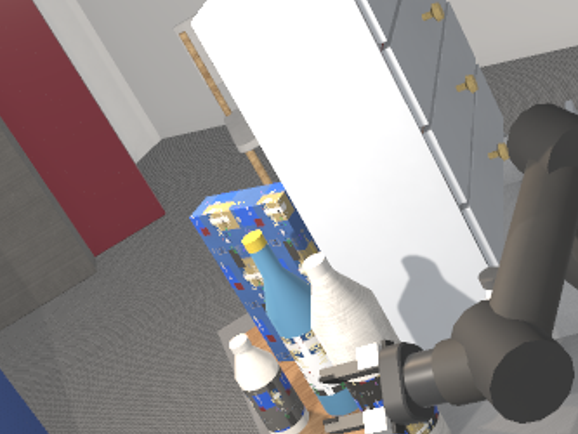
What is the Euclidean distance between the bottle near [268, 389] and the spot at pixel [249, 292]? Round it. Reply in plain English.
0.2 meters
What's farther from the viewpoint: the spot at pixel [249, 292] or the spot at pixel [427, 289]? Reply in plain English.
The spot at pixel [249, 292], I'd say.
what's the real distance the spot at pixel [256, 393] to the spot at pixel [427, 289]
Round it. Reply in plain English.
0.3 meters
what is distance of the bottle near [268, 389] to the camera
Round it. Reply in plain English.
1.4 meters, roughly.
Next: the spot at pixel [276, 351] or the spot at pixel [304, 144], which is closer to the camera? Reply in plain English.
Going with the spot at pixel [304, 144].
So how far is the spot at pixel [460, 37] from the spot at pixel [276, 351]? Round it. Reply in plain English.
0.6 meters
